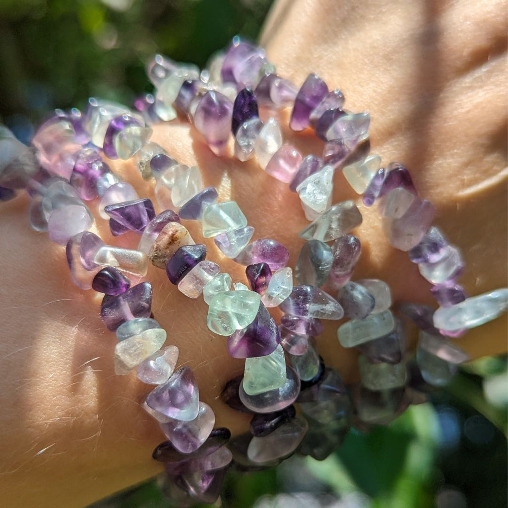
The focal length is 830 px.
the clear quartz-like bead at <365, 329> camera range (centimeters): 12.2
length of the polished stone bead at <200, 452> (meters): 0.011
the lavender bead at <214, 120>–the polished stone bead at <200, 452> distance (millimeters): 49
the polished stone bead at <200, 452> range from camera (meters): 0.120
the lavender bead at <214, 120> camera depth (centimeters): 12.3
